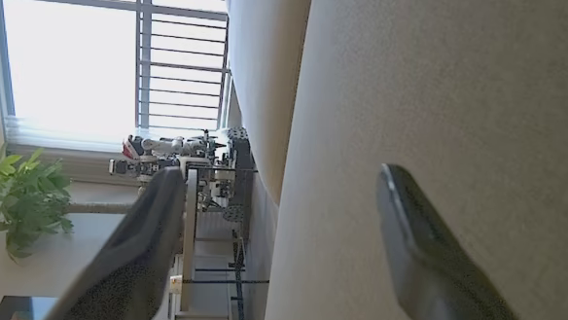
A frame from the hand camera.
> How far does the camera sit from the spot at x=55, y=54? Reply in plain English.
I'd estimate 346 centimetres.
> What depth would a depth sensor at the camera report for the spot at x=93, y=26? Reply in plain English.
It's 338 centimetres away.
> Which is closer to where the photo was taken from, the spot at x=159, y=149 or the spot at x=138, y=42? Reply in plain English.
The spot at x=159, y=149 is the nearer one.
> Estimate the true distance between the spot at x=55, y=54 and the spot at x=93, y=26. Reply in plain English.
38 centimetres
> What is the depth value of the spot at x=211, y=54? Reply in plain English.
It's 355 centimetres away.
> What's the range from the camera to the spot at x=47, y=39? Reply in plain English.
Roughly 340 centimetres.
